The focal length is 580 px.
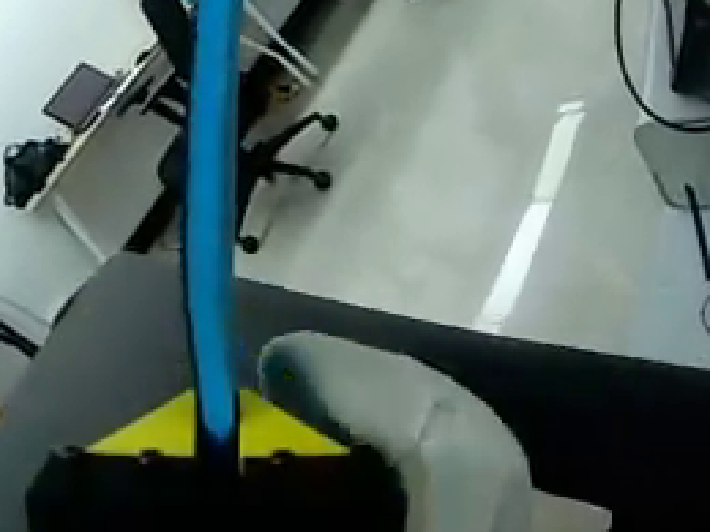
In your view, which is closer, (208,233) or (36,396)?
(208,233)

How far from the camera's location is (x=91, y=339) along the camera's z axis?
1.979 feet

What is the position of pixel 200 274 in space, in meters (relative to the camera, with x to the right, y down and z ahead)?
(-0.025, 0.002, 0.093)

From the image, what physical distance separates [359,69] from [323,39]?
81.2 centimetres

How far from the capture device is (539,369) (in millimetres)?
230

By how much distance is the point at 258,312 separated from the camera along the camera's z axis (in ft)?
1.331

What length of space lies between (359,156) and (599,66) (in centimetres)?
98.5

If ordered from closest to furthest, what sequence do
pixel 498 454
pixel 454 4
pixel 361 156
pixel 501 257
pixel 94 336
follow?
pixel 498 454 → pixel 94 336 → pixel 501 257 → pixel 361 156 → pixel 454 4

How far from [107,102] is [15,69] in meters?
0.727

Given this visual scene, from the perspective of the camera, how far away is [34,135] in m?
2.693

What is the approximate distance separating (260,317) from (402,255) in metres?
1.252

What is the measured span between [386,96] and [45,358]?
1876mm

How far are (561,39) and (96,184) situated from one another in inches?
95.73

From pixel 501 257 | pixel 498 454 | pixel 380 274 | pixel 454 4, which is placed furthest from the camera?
pixel 454 4

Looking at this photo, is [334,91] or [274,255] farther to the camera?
[334,91]

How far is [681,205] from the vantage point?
3.026ft

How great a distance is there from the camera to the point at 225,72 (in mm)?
86

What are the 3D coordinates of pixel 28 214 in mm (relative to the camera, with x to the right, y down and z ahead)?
(-1733, -253, 2722)

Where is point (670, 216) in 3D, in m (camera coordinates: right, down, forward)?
(0.599, -0.068, 0.962)

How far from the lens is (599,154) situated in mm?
1302

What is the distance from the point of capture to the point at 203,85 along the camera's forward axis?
0.277ft

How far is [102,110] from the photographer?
246.6 centimetres

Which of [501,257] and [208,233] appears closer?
[208,233]
